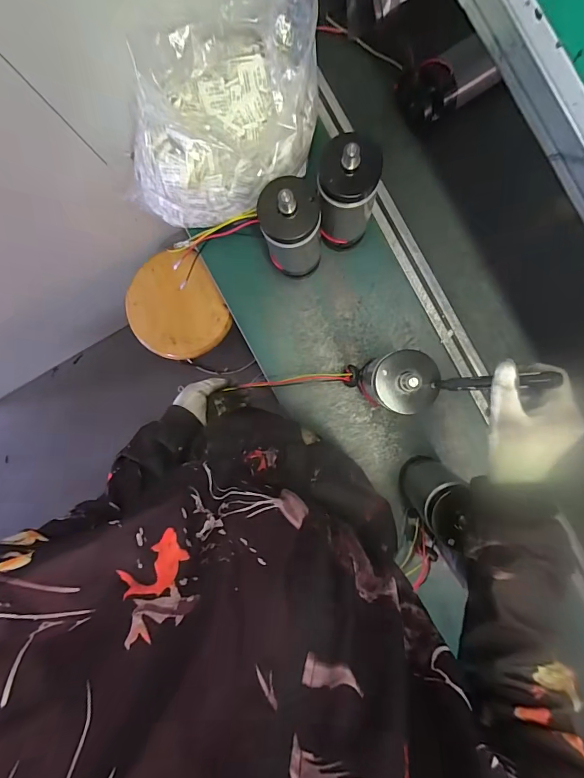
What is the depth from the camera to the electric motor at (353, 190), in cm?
57.3
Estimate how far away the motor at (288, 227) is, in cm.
58.0
